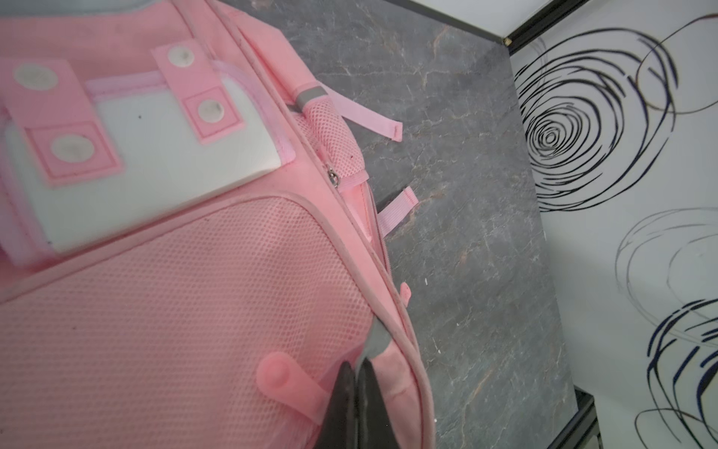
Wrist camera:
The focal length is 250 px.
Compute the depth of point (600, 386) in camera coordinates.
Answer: Maybe 50.9 centimetres.
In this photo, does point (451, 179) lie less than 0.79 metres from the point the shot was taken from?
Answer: yes
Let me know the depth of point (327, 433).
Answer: Roughly 6.1 centimetres.
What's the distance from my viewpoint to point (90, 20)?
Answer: The camera is 14.6 centimetres from point (90, 20).
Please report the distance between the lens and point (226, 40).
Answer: Around 17.4 centimetres.
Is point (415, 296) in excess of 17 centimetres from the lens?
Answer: yes
